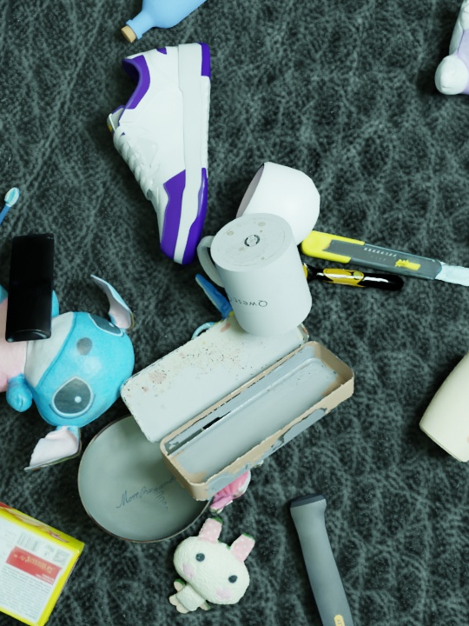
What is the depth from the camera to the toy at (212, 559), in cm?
85.9
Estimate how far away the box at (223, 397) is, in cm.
83.8
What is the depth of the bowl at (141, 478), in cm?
84.1
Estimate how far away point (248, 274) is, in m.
0.785
